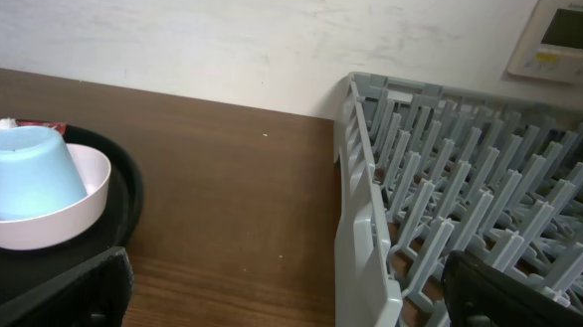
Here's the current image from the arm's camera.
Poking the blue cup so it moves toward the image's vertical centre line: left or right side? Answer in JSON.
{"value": "left"}
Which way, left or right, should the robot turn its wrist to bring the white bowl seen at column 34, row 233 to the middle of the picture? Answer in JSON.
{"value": "left"}
